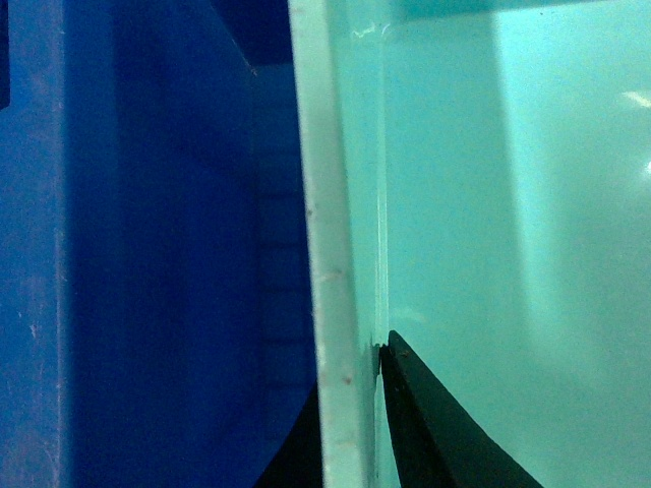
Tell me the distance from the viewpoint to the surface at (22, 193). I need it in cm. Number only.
10.1
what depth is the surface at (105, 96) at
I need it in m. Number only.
0.114
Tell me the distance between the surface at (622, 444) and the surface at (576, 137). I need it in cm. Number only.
10.4
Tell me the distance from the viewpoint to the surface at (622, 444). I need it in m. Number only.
0.137
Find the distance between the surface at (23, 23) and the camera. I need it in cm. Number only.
10.6
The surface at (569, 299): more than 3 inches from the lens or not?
yes
